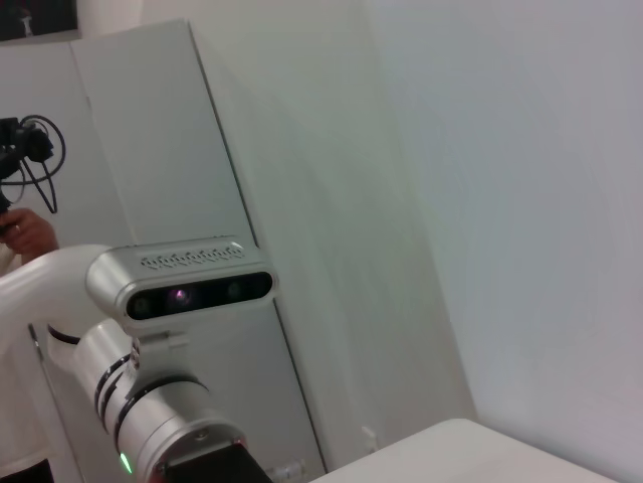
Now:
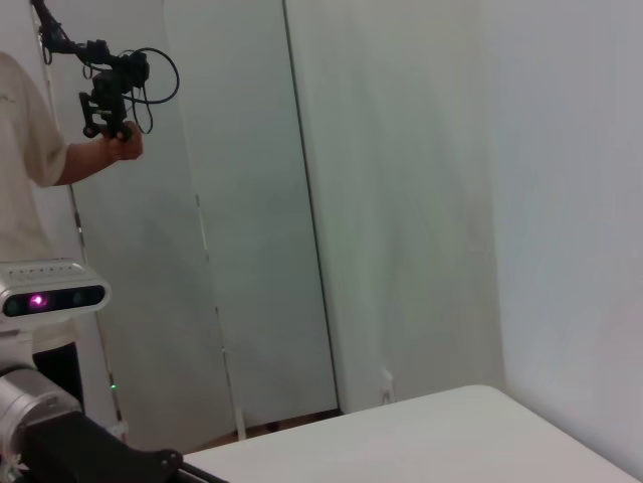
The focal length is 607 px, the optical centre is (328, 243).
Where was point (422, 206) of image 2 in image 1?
[370, 258]
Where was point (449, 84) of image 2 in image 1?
[372, 140]
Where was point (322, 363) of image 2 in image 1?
[303, 433]
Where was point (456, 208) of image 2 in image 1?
[401, 254]
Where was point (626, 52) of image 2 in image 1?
[512, 88]
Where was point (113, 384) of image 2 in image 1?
out of view
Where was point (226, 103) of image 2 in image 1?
[167, 191]
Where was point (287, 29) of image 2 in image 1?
[216, 114]
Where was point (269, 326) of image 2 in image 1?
[244, 405]
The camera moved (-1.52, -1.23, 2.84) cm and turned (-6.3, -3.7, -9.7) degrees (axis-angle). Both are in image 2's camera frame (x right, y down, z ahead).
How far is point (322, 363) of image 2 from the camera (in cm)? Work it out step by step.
Match in image 1: (303, 433)
Lens distortion: small
Corrected for the turn = (303, 433) rotated by (6.3, 3.7, 9.7) degrees = (317, 358)
Parallax in x = 317 - 322 = -5 px, too small to triangulate
Depth ≈ 193.3 cm
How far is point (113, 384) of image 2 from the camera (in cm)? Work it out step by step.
Match in image 1: out of view, so can't triangulate
Depth ≈ 186.5 cm
